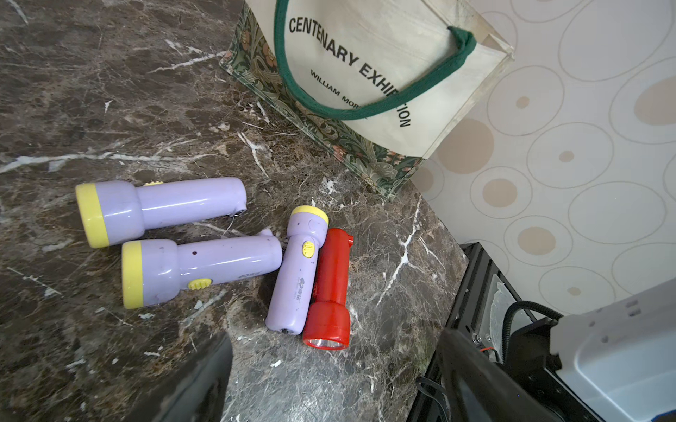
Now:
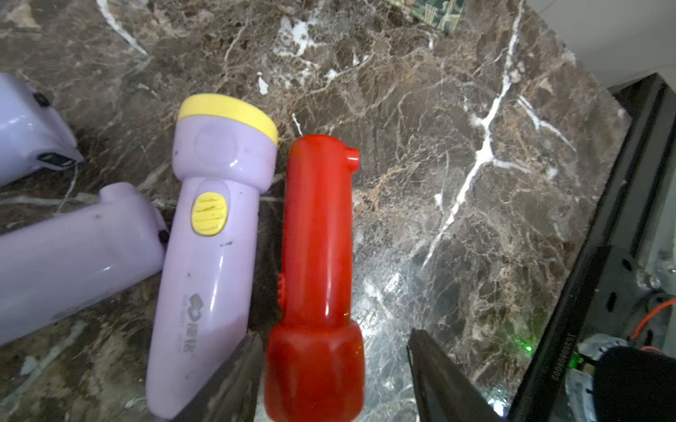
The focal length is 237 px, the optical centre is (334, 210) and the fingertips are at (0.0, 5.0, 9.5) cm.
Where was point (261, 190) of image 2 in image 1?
[320, 246]
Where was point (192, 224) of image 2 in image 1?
[302, 252]
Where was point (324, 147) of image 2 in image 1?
[340, 233]
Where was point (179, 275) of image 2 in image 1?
[296, 269]
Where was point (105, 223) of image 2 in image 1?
[271, 243]
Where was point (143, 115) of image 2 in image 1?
[264, 202]
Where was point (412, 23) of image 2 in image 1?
[375, 193]
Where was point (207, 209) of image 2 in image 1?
[309, 247]
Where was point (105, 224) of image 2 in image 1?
[272, 243]
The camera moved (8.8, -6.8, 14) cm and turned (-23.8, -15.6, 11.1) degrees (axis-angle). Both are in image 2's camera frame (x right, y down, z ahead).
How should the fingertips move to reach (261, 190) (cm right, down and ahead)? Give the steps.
Same point in image 1: (320, 246)
Lens distortion: small
With the camera's turn undone = (320, 246) rotated by (23.8, 15.6, -11.1) degrees = (384, 141)
Disparity in x = 384 - 261 = 123 px
Pixels from centre = 384 - 334 = 50 px
Depth = (focal length × move right - pixels from centre × move ahead) / disparity = (237 × 8.8 - 50 × 14) / 123 = (2085.6 - 700) / 123 = 1385.6 / 123 = 11.3 cm
Right of the camera = (x - centre x) × depth / focal length = (261 - 334) × 11.3 / 237 = -3.5 cm
Down from the camera = (y - centre y) × depth / focal length = (190 - 210) × 11.3 / 237 = -1.0 cm
From the fingertips = (right, down, depth) - fingertips = (-3.5, -1.0, 11.3) - (0.0, 5.0, 9.5) = (-3.5, -6.0, 1.8) cm
Between the fingers? no
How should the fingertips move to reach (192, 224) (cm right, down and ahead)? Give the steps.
Same point in image 1: (302, 252)
Lens distortion: small
With the camera's turn undone = (302, 252) rotated by (23.8, 15.6, -11.1) degrees = (366, 151)
Disparity in x = 366 - 192 = 174 px
Pixels from centre = 366 - 334 = 32 px
Depth = (focal length × move right - pixels from centre × move ahead) / disparity = (237 × 8.8 - 32 × 14) / 174 = (2085.6 - 448) / 174 = 1637.6 / 174 = 9.4 cm
Right of the camera = (x - centre x) × depth / focal length = (192 - 334) × 9.4 / 237 = -5.6 cm
Down from the camera = (y - centre y) × depth / focal length = (224 - 210) × 9.4 / 237 = 0.6 cm
From the fingertips = (right, down, depth) - fingertips = (-5.6, 0.6, 9.4) - (0.0, 5.0, 9.5) = (-5.6, -4.4, -0.1) cm
Between the fingers? no
